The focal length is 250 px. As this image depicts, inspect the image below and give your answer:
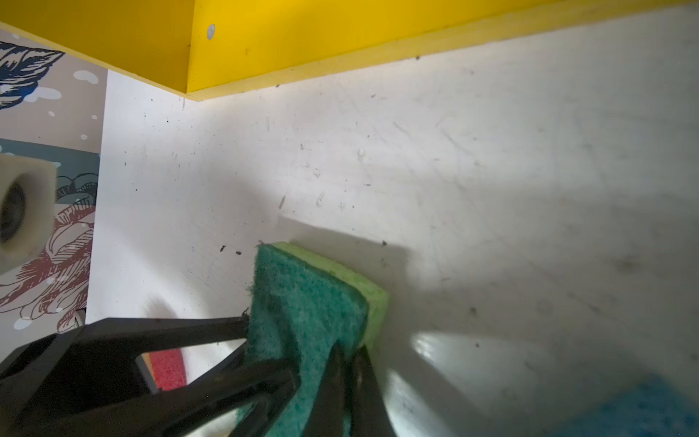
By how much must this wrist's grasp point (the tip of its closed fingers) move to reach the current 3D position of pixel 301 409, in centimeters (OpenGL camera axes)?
(-1.9, -2.7, -1.0)

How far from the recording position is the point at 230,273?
0.169 metres

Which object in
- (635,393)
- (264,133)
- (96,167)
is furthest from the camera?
(96,167)

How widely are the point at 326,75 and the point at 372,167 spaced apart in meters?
0.053

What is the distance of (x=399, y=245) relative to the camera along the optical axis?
100mm

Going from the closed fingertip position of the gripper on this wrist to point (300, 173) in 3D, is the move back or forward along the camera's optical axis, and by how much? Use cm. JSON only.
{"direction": "forward", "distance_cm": 3.8}

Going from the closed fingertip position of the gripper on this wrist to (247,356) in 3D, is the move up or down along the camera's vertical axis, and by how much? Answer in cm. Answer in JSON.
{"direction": "down", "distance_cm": 1.9}

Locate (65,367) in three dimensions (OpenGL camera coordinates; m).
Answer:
(-0.110, -0.055, -0.095)

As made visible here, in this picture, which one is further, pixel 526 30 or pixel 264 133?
pixel 264 133

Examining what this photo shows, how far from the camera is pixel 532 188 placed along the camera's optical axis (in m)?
0.076

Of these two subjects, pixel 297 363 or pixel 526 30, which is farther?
pixel 297 363

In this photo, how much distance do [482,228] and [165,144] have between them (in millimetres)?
282

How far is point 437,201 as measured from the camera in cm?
9.2

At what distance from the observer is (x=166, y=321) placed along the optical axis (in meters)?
0.121

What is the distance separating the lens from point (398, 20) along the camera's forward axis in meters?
0.089

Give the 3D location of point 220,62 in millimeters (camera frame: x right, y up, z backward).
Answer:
(-85, 94, -162)

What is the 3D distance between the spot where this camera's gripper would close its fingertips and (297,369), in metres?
0.027

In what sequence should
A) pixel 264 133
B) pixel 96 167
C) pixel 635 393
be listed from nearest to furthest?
pixel 635 393 → pixel 264 133 → pixel 96 167

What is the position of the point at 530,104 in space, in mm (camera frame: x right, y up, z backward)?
(57, 32, -76)

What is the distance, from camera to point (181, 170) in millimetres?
218

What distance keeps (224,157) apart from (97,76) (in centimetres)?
44.1

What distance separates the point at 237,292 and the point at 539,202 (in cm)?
16.7

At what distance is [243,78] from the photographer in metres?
0.146

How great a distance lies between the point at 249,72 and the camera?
0.142m

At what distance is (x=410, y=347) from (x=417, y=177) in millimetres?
63

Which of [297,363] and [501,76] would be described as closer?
[501,76]

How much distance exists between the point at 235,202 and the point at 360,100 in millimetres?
108
